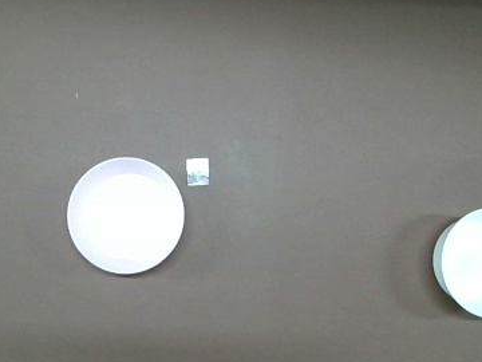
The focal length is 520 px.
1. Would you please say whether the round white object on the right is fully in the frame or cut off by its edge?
Cut off by the edge
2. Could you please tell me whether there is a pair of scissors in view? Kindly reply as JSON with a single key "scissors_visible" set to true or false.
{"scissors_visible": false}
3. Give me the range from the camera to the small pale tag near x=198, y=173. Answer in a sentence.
The camera sees the small pale tag near x=198, y=173 at a depth of 580 mm.
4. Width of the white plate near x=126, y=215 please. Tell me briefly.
For the white plate near x=126, y=215, the width is 125 mm.
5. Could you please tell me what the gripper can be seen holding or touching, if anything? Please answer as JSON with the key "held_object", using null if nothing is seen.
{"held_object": null}
